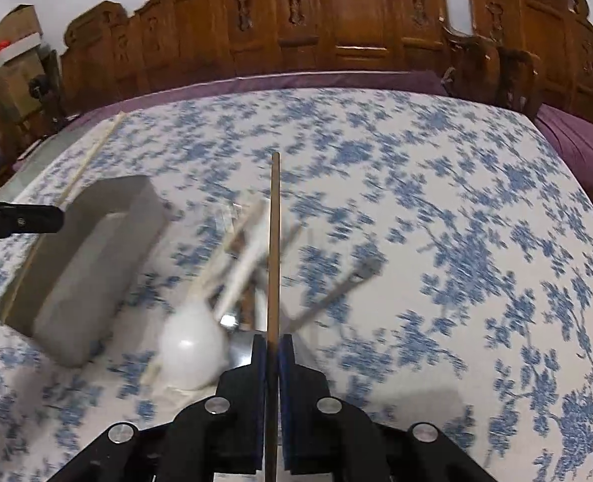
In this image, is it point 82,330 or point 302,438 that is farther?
point 82,330

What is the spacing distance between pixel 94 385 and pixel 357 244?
0.257 m

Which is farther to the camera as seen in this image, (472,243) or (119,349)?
(472,243)

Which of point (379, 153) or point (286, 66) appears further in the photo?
point (286, 66)

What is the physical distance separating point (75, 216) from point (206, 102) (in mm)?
421

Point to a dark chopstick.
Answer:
(273, 252)

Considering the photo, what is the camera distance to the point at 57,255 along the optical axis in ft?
0.920

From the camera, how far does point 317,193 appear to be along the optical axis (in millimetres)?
327

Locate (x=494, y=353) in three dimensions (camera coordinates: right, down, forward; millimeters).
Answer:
(147, 77, 181)

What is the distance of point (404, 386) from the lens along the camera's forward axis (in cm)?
17.7

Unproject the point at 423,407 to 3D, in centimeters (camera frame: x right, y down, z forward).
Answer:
(8.4, 10.4, 16.4)

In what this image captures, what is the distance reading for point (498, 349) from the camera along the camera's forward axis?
18.2cm

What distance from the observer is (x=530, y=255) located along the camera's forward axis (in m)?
0.238

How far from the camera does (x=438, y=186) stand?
12.54 inches

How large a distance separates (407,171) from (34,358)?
0.459 meters

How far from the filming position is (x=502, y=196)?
30.0 cm

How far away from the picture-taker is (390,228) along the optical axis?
11.00 inches

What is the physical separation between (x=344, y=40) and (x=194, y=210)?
3.485 feet
